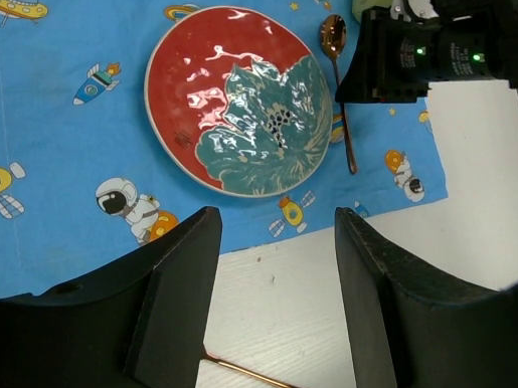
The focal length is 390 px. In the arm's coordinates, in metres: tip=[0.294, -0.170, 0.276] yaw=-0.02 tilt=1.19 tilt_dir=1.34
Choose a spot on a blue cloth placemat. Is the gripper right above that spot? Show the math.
Blue cloth placemat: at (46, 75)
Spot straight below the gripper: (157, 249)
Offset right in the image: about -0.111 m
Offset up in the image: about 0.153 m
Image right, in the arm's axes = (cos(yaw), sin(yaw)) = (cos(-0.02), sin(-0.02)) = (1.000, -0.020)
Image up, in the arm's axes = (-sin(yaw), cos(yaw)) = (0.020, 1.000)
Move = offset right * image right + offset up * image up = -0.111 * (1.000, -0.020) + 0.153 * (0.020, 1.000) = (-0.108, 0.155) m
Goal = tip + move = (0.294, -0.170) + (-0.108, 0.155) = (0.186, -0.015) m
Length of the move = sqrt((-0.108)^2 + 0.155^2) = 0.189 m
Lined up (within 0.02 m)? 0.189 >= 0.02, so no
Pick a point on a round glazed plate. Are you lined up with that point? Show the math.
Round glazed plate: at (167, 65)
Spot straight below the gripper: (157, 249)
Offset right in the image: about -0.009 m, after correcting for the viewing angle (in raw pixels, the point is right of the landing spot)
Offset up in the image: about 0.179 m
Image right, in the arm's axes = (cos(yaw), sin(yaw)) = (cos(-0.02), sin(-0.02)) = (1.000, -0.020)
Image up, in the arm's axes = (-sin(yaw), cos(yaw)) = (0.020, 1.000)
Move = offset right * image right + offset up * image up = -0.009 * (1.000, -0.020) + 0.179 * (0.020, 1.000) = (-0.005, 0.179) m
Goal = tip + move = (0.294, -0.170) + (-0.005, 0.179) = (0.289, 0.009) m
Length of the move = sqrt((-0.005)^2 + 0.179^2) = 0.179 m
Lined up (within 0.02 m)? 0.179 >= 0.02, so no
